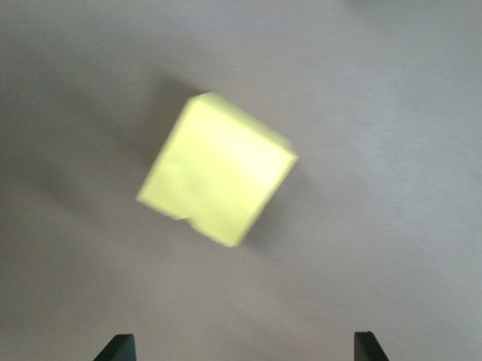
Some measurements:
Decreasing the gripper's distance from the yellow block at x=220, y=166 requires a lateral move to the left.
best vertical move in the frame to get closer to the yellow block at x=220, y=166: up
